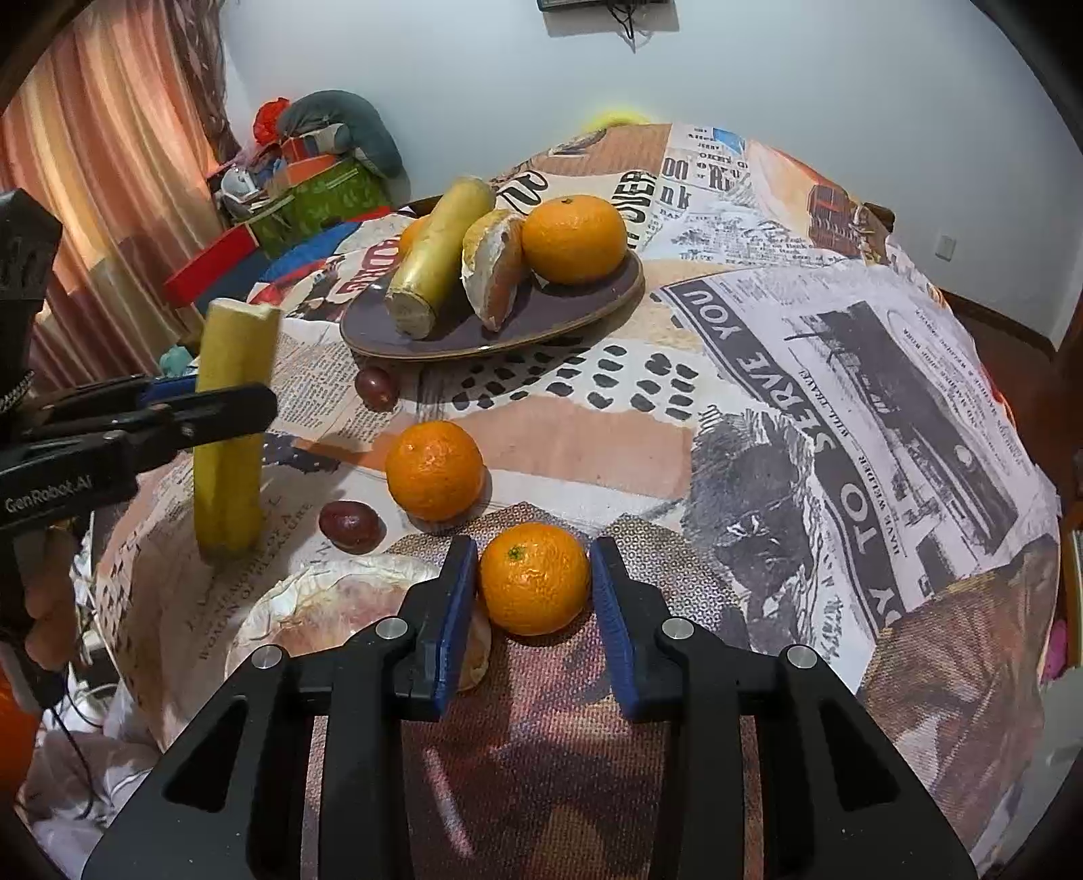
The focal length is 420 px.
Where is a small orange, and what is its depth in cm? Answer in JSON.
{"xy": [535, 573], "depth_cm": 10.6}
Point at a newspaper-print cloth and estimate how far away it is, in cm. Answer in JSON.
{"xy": [791, 441], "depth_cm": 14.6}
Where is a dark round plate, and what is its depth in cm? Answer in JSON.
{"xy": [550, 310], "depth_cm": 23.5}
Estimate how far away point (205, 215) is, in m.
1.161
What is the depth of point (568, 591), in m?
0.106
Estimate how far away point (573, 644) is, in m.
0.115
